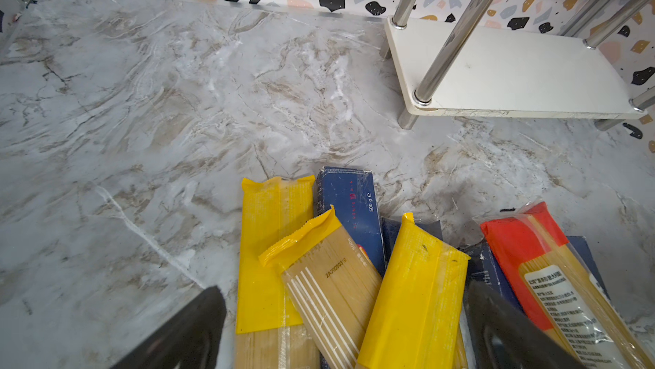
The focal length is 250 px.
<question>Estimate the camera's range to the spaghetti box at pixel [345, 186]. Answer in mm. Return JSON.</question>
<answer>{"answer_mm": 312}</answer>
